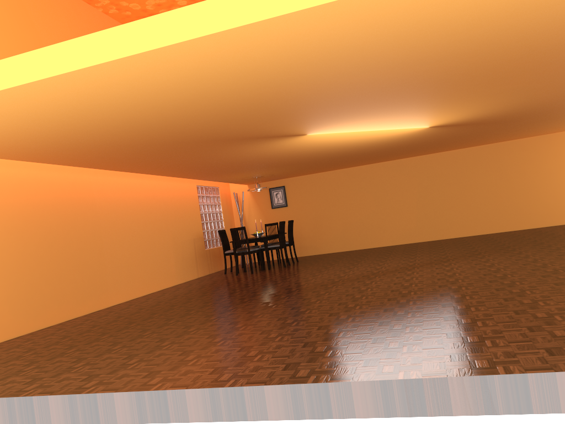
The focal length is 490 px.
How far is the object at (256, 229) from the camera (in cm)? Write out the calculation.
Endpoints: (255, 219), (257, 237)
Actual size ≈ 33.2 cm
Size in the image = √((257 - 255)² + (237 - 219)²) = 18 px
Depth = focal length · actual size / size in the image = 490 · 33.2 / 18 = 903.8 cm
